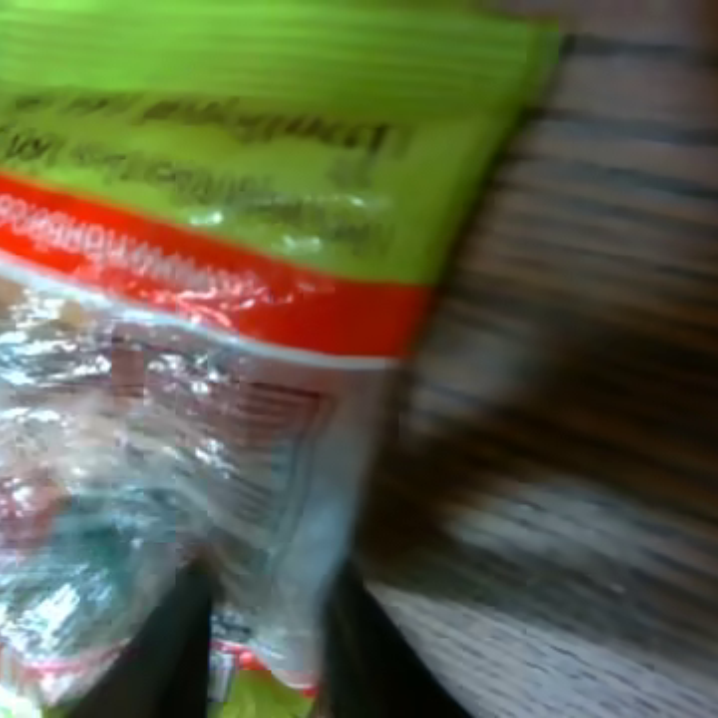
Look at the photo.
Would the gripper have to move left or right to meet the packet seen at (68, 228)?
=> left
